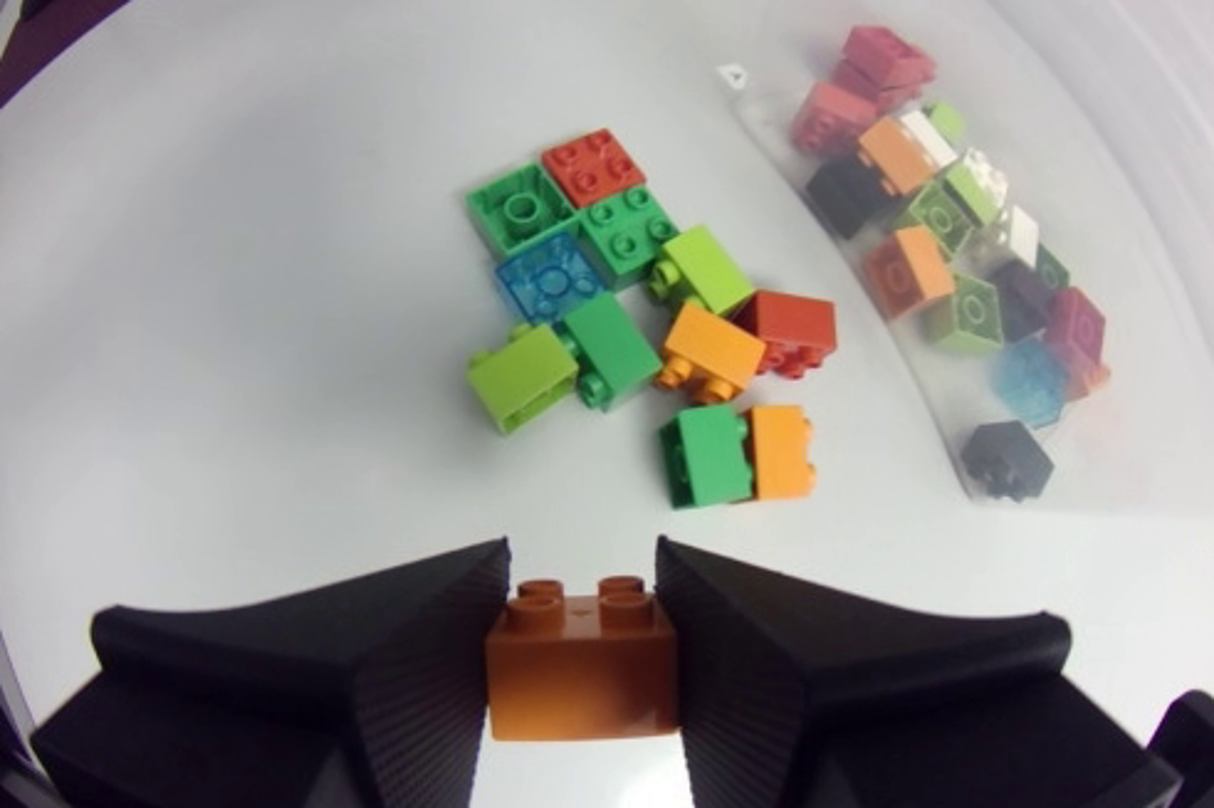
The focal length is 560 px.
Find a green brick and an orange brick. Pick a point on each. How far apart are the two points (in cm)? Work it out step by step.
Green brick: pixel (522, 374), depth ≈ 17.6 cm
Orange brick: pixel (715, 352), depth ≈ 18.3 cm
Difference across the image ≈ 6.3 cm
Depth difference = 18.3 - 17.6 = 0.7 cm
Distance = sqrt(difference across the image^2 + depth difference^2) = sqrt(6.3^2 + 0.7^2) = 6.3 cm
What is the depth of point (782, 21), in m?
0.17
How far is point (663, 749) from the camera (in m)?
0.18
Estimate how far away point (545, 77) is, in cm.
24.1
